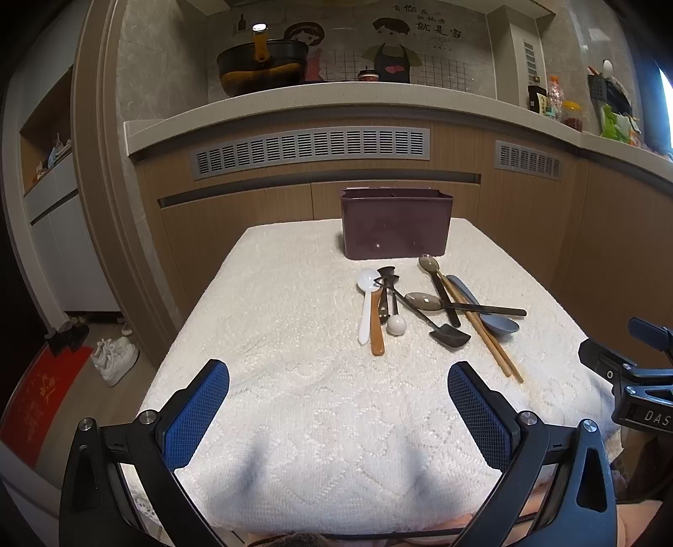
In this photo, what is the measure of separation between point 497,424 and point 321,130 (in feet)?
1.983

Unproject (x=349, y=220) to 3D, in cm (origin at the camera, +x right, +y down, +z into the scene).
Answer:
(1.8, -10.0, 39.3)

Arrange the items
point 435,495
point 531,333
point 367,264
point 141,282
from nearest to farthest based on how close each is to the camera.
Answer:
point 435,495 < point 531,333 < point 367,264 < point 141,282

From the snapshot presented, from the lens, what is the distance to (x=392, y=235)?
40.7 cm

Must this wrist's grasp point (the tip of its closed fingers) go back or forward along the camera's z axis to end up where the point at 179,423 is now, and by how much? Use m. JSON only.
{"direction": "back", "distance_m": 0.065}

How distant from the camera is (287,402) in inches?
8.21

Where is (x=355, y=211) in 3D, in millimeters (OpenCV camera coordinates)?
(27, -112, 384)

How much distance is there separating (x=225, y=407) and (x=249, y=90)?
0.828 m

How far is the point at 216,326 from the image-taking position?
0.299 metres

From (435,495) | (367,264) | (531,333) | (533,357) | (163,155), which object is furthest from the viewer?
(163,155)

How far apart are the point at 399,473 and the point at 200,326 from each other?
0.924ft

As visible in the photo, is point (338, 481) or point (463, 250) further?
point (463, 250)

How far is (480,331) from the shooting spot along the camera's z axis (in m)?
0.261

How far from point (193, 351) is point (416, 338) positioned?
0.834ft

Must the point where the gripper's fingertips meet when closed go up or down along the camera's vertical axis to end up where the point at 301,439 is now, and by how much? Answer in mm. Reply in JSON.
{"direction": "down", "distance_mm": 88}

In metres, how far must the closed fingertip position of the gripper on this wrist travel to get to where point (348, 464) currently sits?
0.102

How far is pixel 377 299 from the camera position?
31.9 cm

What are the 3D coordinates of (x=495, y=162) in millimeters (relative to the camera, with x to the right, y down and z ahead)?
(418, -324, 536)

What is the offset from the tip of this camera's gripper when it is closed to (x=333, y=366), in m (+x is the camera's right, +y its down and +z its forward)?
(-0.003, 0.045, 0.112)

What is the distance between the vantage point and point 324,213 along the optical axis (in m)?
0.620

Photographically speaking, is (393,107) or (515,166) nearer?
(393,107)

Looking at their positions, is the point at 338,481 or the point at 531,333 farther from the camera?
the point at 531,333

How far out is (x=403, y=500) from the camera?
12.7 cm

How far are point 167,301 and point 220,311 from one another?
1.805 feet

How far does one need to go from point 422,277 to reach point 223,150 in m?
0.534

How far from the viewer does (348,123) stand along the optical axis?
506 millimetres

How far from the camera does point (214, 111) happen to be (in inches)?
17.67
